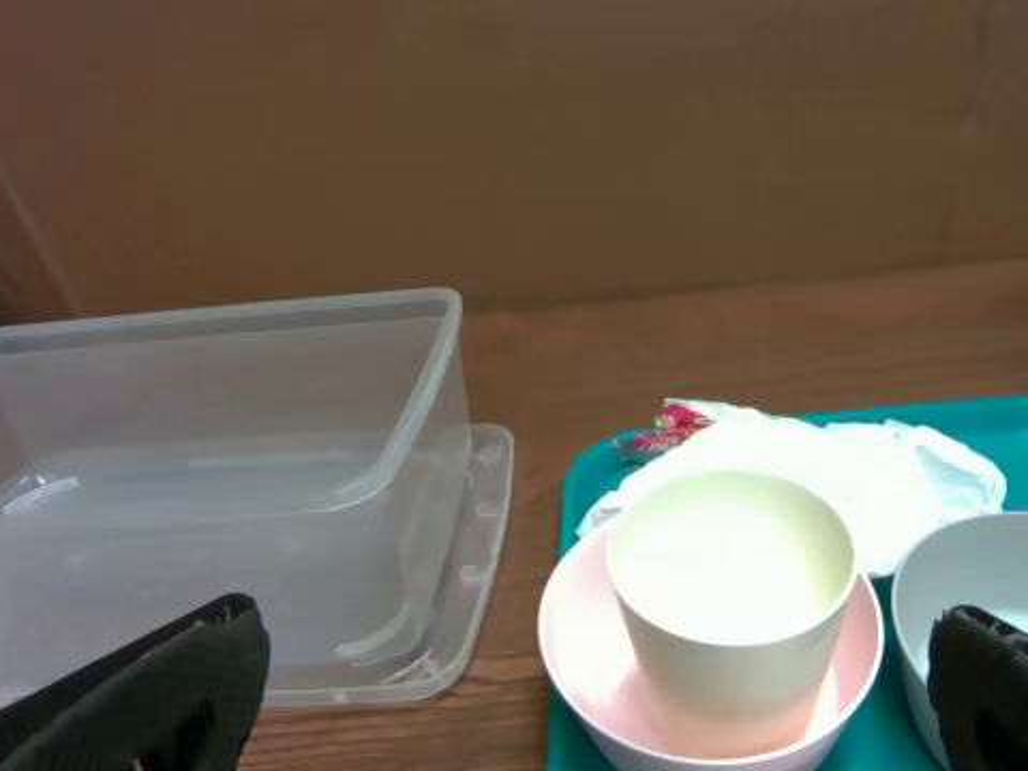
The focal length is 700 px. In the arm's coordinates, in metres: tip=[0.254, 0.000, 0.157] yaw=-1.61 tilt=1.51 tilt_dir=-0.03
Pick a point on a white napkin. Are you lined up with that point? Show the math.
White napkin: pixel (906, 482)
Spot straight below the gripper: below the image
Offset right in the image: about 0.136 m
Offset up in the image: about 0.201 m
Image right, in the arm's axes = (cos(yaw), sin(yaw)) = (cos(-1.61), sin(-1.61)) = (-0.039, -0.999)
Image up, in the arm's axes = (-sin(yaw), cos(yaw)) = (0.999, -0.039)
Move = offset right * image right + offset up * image up = 0.136 * (-0.039, -0.999) + 0.201 * (0.999, -0.039) = (0.195, -0.144) m
Goal = tip + move = (0.254, 0.000) + (0.195, -0.144) = (0.449, -0.144) m
Length of the move = sqrt(0.195^2 + (-0.144)^2) = 0.242 m
Lined up (within 0.02 m)? 0.242 >= 0.02, so no
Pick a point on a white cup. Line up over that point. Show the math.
White cup: pixel (731, 545)
Spot straight below the gripper: below the image
Offset right in the image: about 0.037 m
Offset up in the image: about 0.111 m
Image right, in the arm's axes = (cos(yaw), sin(yaw)) = (cos(-1.61), sin(-1.61)) = (-0.039, -0.999)
Image up, in the arm's axes = (-sin(yaw), cos(yaw)) = (0.999, -0.039)
Move = offset right * image right + offset up * image up = 0.037 * (-0.039, -0.999) + 0.111 * (0.999, -0.039) = (0.109, -0.041) m
Goal = tip + move = (0.254, 0.000) + (0.109, -0.041) = (0.363, -0.041) m
Length of the move = sqrt(0.109^2 + (-0.041)^2) = 0.116 m
Lined up before the move (within 0.02 m)? 0.116 >= 0.02, so no
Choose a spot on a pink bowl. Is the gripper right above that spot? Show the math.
Pink bowl: pixel (583, 639)
Spot straight below the gripper: below the image
Offset right in the image: about -0.016 m
Offset up in the image: about 0.105 m
Image right, in the arm's axes = (cos(yaw), sin(yaw)) = (cos(-1.61), sin(-1.61)) = (-0.039, -0.999)
Image up, in the arm's axes = (-sin(yaw), cos(yaw)) = (0.999, -0.039)
Move = offset right * image right + offset up * image up = -0.016 * (-0.039, -0.999) + 0.105 * (0.999, -0.039) = (0.106, 0.012) m
Goal = tip + move = (0.254, 0.000) + (0.106, 0.012) = (0.360, 0.012) m
Length of the move = sqrt(0.106^2 + 0.012^2) = 0.107 m
Lined up (within 0.02 m)? 0.107 >= 0.02, so no
